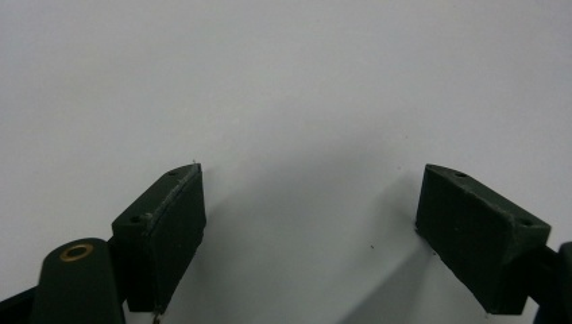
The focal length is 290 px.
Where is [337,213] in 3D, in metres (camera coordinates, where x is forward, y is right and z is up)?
(0.113, 0.020, -0.020)

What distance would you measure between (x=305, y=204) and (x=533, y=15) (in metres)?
0.170

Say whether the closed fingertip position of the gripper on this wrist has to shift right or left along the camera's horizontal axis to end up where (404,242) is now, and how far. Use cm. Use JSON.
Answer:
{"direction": "right", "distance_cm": 3.4}

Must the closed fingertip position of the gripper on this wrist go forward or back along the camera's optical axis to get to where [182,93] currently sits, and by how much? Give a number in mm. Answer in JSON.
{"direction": "forward", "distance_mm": 30}

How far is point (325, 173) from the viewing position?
12.2 centimetres

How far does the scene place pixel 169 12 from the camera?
0.172m

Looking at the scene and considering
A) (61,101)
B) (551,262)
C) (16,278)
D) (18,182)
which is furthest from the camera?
(61,101)

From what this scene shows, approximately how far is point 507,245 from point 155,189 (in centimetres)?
8.5

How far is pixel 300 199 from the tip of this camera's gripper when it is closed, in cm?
0.9

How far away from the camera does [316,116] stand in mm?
135

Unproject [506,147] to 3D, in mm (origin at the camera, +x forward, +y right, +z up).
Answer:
(124, 94, 6)

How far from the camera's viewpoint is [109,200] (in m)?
0.118

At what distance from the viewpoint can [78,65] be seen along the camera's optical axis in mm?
154

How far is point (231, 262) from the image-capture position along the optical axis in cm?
10.6

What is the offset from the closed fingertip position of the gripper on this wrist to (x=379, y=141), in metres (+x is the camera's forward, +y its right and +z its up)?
(0.015, 0.031, 0.017)

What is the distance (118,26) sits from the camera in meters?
0.168

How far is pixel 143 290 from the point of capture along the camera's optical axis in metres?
0.066

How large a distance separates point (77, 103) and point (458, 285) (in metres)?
0.181

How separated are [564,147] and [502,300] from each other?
96 mm

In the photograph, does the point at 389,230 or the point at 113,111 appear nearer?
the point at 389,230

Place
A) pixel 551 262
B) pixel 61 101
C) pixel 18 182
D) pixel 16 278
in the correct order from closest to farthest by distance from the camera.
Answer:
pixel 551 262, pixel 16 278, pixel 18 182, pixel 61 101

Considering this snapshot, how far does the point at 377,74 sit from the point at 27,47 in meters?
0.190

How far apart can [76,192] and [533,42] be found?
232 millimetres

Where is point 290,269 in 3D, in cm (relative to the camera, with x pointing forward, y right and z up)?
(10.4, 0.2, -3.8)

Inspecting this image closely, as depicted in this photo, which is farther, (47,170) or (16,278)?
(47,170)

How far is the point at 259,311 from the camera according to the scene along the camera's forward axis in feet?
0.323

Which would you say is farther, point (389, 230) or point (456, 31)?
point (456, 31)
